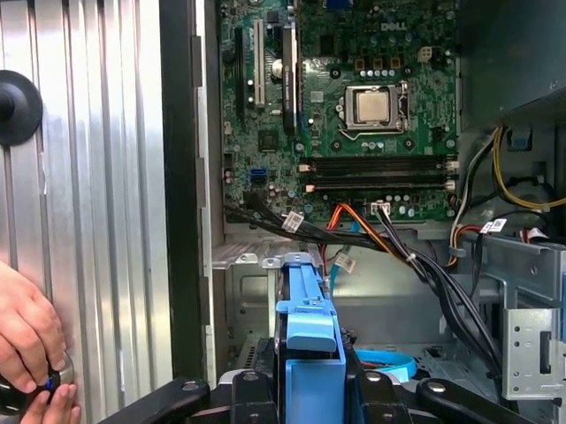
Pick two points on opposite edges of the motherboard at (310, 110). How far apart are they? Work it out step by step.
Actual size ~ 24.6 cm
Endpoints: (222, 110), (457, 110)
Size in pixels = 457 - 222 = 235 px
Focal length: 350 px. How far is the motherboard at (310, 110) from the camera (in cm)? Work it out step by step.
Depth = focal length * actual size / size in pixels = 350 * 24.6 / 235 = 36.6 cm
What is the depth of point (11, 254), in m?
0.404
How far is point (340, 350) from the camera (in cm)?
12.2
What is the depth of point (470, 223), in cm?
37.5
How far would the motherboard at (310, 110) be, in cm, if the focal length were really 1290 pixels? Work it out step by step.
Depth = focal length * actual size / size in pixels = 1290 * 24.6 / 235 = 135.0 cm
